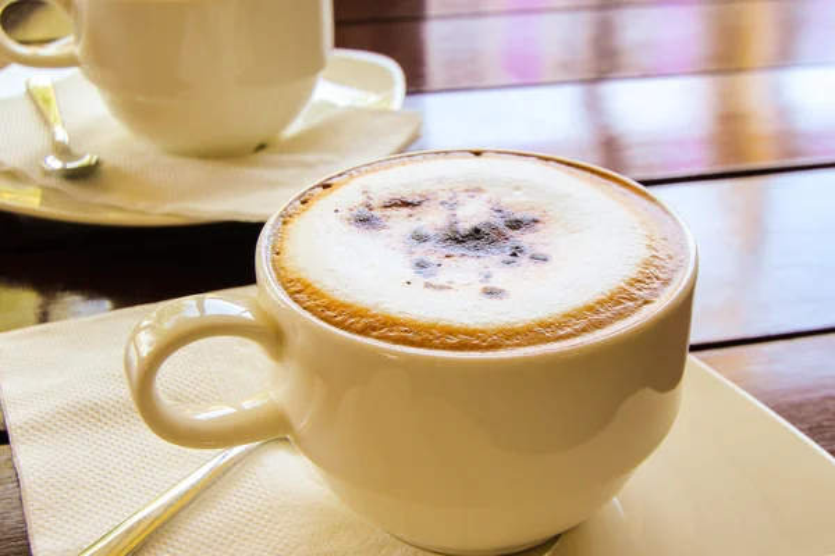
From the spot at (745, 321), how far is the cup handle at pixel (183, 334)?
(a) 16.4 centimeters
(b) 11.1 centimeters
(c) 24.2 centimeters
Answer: a
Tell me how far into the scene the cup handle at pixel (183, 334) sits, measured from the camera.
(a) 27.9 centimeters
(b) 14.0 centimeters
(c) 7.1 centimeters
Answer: a
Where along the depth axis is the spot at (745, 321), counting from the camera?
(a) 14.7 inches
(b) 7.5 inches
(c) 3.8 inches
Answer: a
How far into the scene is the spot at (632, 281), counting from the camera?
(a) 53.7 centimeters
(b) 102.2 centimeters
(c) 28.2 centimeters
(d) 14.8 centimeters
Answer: c
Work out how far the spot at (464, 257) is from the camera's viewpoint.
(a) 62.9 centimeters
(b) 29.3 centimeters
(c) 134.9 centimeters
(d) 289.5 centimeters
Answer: b
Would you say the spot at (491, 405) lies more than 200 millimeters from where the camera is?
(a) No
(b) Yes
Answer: b
